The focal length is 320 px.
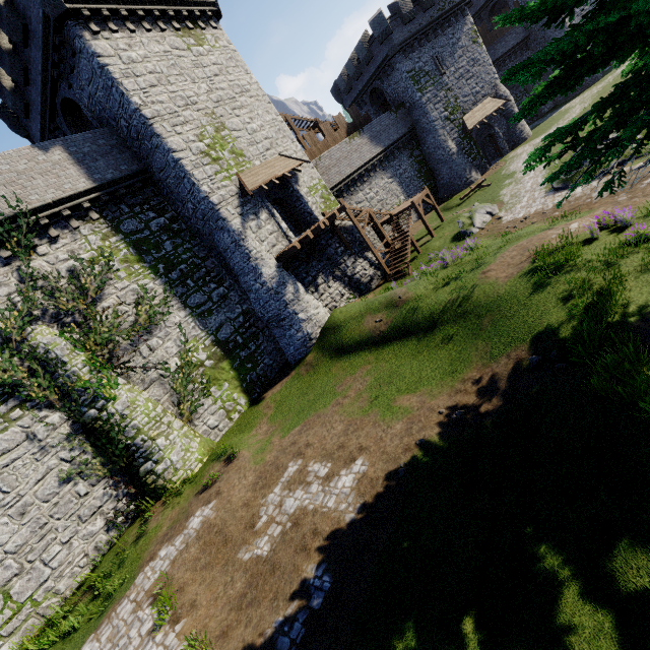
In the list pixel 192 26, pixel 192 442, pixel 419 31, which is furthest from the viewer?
pixel 419 31

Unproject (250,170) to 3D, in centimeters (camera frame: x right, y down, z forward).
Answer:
(-450, -933, 1958)

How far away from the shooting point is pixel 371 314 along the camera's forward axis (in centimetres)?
1733

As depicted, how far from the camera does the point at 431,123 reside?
31641 mm

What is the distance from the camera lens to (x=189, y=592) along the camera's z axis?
9352 mm

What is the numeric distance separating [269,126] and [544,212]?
57.5 ft

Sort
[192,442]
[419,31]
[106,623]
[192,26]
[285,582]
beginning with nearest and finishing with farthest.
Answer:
[285,582] < [106,623] < [192,442] < [192,26] < [419,31]

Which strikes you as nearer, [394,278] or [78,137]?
[78,137]

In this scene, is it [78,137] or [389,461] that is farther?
[78,137]

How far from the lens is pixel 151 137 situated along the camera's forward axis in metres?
16.5

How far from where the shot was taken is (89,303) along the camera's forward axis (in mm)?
15273

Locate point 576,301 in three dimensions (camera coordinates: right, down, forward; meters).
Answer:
(6.89, -0.65, 8.91)

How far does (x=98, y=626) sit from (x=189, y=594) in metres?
3.80

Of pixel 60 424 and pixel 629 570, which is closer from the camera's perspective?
pixel 629 570

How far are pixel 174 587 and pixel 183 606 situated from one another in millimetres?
1053

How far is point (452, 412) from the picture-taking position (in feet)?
31.1

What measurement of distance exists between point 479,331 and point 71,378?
53.7ft

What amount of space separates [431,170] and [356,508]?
35.0 metres

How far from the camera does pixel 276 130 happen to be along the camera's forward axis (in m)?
22.0

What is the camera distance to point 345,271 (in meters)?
23.0

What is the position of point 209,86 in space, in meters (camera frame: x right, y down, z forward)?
(-6.80, -14.05, 19.17)

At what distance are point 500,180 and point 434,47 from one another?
49.3 feet

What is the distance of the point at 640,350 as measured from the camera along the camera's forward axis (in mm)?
6656
